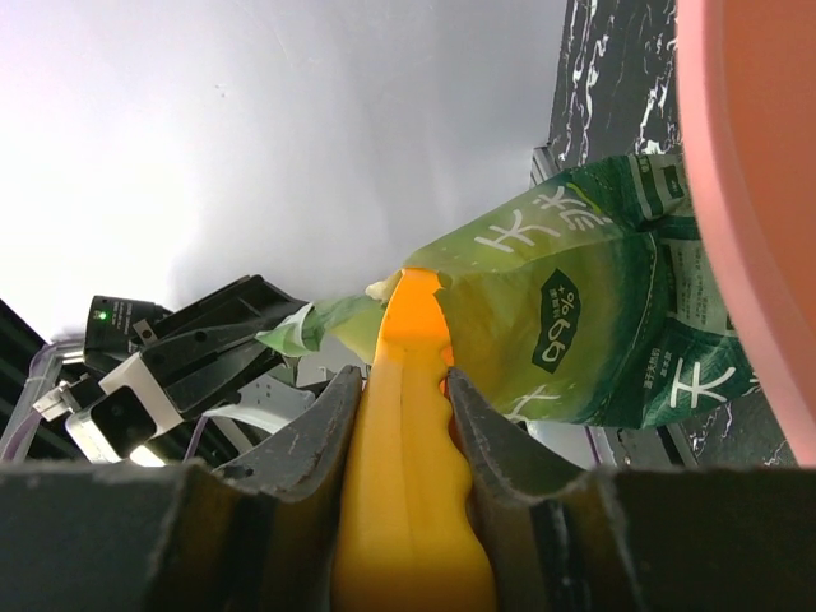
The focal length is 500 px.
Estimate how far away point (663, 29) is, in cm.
35.4
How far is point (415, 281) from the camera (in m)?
0.185
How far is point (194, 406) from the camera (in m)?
0.342
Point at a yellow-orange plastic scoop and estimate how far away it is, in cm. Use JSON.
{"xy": [409, 548], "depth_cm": 7.3}
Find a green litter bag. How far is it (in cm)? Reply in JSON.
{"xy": [579, 298], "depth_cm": 22.5}
